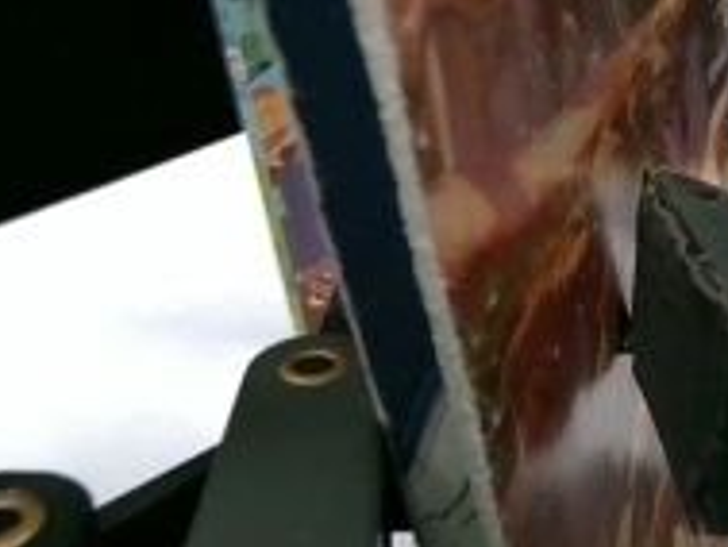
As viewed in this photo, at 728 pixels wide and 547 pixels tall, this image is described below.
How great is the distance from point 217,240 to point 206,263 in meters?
0.025

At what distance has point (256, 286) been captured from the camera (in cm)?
41.3

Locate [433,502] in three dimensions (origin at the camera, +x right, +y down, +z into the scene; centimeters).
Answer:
(0.6, 1.8, 6.6)

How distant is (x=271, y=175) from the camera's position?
0.331 metres

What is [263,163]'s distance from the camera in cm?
32.8

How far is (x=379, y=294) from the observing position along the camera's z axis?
66mm

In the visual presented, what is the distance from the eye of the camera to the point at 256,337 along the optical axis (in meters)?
0.375

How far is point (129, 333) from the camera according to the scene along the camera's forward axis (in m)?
0.395

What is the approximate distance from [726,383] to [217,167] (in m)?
0.508

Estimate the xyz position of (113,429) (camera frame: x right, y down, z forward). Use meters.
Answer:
(-0.092, 0.058, 0.336)

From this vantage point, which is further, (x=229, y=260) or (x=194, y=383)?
(x=229, y=260)

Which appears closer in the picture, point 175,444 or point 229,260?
point 175,444

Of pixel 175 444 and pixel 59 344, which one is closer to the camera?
pixel 175 444

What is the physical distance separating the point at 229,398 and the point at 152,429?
2.9 centimetres

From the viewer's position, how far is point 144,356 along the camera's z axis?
1.233 ft

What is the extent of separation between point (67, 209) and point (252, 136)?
24.7 cm

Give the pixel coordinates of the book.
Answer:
(518,136)

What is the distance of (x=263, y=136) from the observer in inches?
12.76
